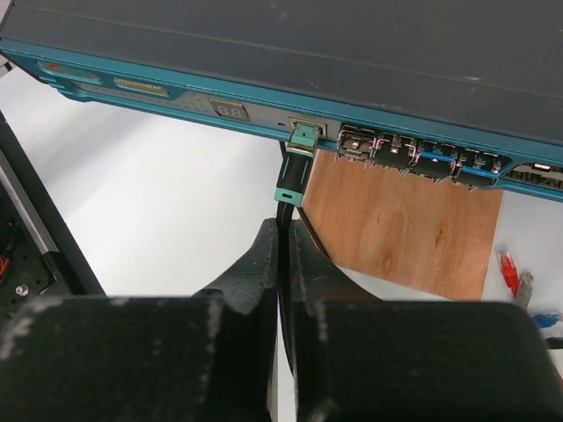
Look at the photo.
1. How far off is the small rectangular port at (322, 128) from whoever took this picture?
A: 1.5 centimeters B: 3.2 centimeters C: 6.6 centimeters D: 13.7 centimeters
D
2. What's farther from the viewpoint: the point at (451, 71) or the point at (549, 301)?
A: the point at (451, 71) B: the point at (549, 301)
B
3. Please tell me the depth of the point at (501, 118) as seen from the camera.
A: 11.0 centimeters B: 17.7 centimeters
A
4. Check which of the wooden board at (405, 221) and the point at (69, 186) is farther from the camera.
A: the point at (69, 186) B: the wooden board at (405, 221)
A
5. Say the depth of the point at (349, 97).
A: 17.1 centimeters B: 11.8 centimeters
B
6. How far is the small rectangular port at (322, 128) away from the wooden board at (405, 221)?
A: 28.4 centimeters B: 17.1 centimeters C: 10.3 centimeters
A
